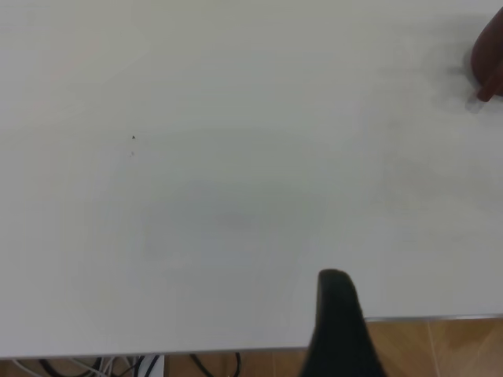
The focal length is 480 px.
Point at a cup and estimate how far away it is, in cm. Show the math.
Location: (490, 55)
Edges: (486, 26), (486, 101)
Size in pixels = 101 - 26 = 75 px
True size ≈ 8.1 cm
Depth = focal length * true size / size in pixels = 480 * 8.1 / 75 = 51.8 cm
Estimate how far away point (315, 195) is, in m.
0.515
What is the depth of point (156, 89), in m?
0.565
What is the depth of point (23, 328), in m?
0.468
